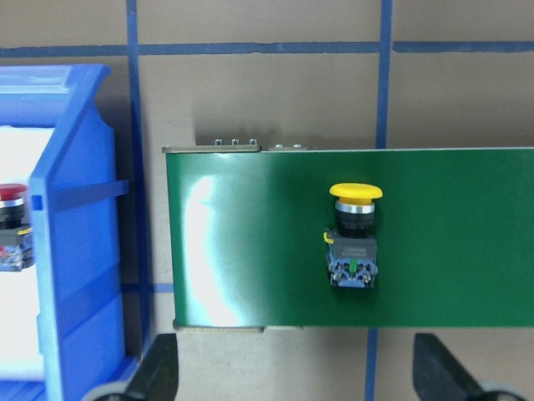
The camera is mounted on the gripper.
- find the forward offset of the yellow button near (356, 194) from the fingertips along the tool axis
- Roughly 5.9 inches.
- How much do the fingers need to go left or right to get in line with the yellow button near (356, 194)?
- 2.2 inches right.
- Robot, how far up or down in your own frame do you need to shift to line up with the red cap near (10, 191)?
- 1.8 inches up.
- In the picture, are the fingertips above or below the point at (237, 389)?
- Above.
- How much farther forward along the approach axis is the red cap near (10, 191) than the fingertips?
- Roughly 7.3 inches.
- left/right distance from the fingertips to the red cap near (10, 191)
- 9.5 inches left.
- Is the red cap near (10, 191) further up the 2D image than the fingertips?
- Yes.
